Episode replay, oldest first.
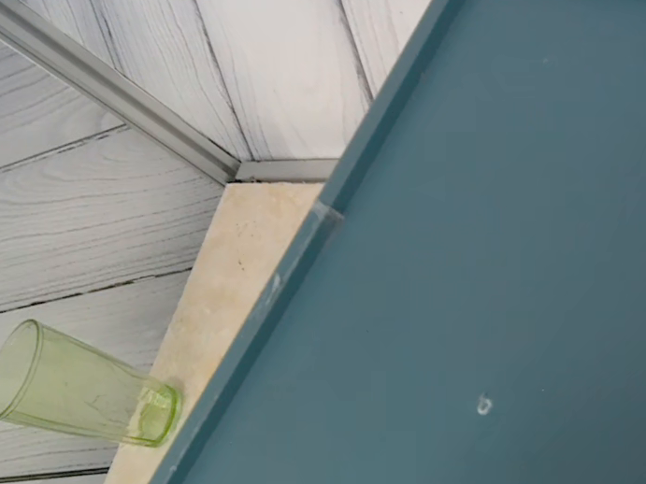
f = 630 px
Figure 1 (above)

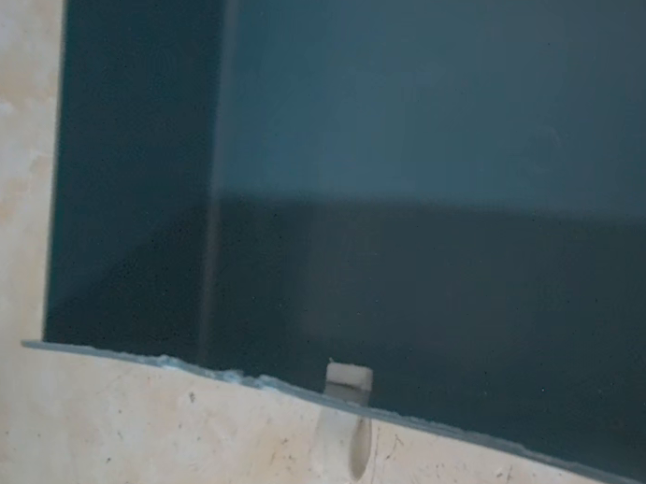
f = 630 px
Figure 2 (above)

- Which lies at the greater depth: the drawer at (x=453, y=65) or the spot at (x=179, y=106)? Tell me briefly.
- That would be the spot at (x=179, y=106).
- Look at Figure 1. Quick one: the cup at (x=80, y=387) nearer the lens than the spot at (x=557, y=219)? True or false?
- false
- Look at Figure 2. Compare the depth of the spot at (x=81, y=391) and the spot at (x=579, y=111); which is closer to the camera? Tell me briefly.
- The spot at (x=579, y=111), it seems.
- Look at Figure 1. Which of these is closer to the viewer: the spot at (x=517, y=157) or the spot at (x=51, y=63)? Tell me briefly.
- I'd say the spot at (x=517, y=157).
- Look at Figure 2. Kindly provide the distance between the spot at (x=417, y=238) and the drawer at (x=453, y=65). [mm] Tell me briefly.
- About 49 mm apart.
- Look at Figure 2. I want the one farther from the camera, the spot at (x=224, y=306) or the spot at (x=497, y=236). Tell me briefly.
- the spot at (x=224, y=306)
